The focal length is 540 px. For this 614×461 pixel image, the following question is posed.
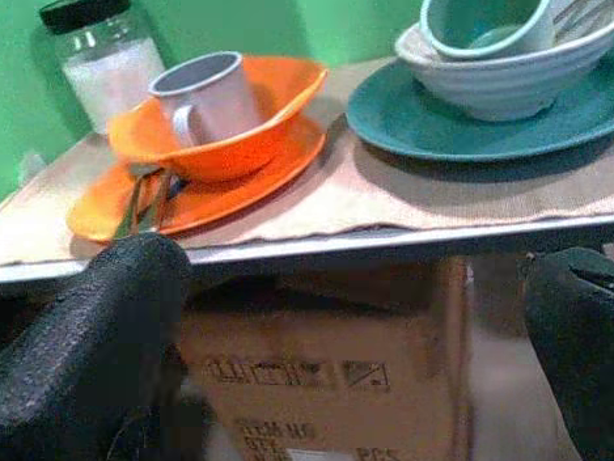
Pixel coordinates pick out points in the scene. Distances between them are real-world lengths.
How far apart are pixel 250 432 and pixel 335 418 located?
144mm

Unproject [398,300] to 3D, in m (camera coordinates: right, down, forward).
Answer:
(0.091, 0.070, 0.533)

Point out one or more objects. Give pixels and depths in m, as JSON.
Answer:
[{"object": "orange bowl", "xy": [231, 157], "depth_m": 0.383}, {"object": "cutlery", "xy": [168, 194], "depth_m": 0.422}]

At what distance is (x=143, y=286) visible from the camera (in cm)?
8.0

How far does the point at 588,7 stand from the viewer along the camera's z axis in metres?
0.369

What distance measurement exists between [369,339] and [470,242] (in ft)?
0.901

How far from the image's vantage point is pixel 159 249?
3.50 inches

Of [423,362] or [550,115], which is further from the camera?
[423,362]

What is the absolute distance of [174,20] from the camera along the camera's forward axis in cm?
60.1

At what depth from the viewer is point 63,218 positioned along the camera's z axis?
46.6 cm

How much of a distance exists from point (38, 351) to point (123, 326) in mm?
12

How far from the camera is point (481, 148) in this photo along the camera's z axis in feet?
1.194

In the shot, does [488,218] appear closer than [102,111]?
Yes

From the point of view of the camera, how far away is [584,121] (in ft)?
1.139

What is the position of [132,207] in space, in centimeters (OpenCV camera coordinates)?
(-13.6, -1.8, 41.5)

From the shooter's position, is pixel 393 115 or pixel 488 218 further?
pixel 393 115

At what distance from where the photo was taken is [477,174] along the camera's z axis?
34.1cm

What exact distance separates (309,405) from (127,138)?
15.34 inches
